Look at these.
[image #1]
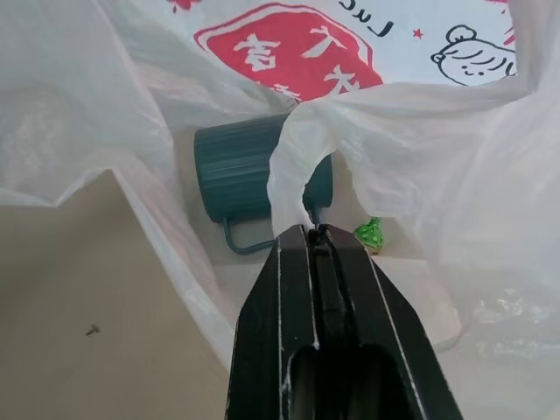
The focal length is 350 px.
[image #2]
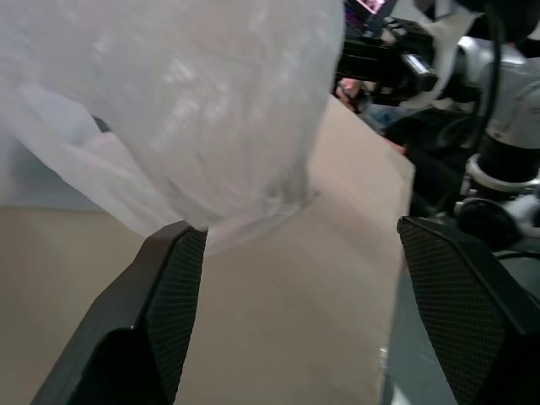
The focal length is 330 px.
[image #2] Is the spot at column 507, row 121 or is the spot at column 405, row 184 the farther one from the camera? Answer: spot at column 405, row 184
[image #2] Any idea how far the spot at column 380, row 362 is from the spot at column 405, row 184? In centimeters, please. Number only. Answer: 33.6
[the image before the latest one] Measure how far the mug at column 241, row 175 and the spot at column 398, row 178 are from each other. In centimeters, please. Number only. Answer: 12.9
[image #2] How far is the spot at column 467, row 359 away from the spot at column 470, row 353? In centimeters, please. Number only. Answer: 0.2
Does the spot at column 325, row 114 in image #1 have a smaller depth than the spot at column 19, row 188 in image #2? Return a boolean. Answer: True
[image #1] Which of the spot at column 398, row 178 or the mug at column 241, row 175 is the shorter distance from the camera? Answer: spot at column 398, row 178
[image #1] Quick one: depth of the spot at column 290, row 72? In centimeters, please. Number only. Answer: 23.8
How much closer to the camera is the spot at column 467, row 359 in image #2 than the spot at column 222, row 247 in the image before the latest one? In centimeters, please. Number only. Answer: 18.0
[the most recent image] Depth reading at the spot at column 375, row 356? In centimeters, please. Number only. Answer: 25.6
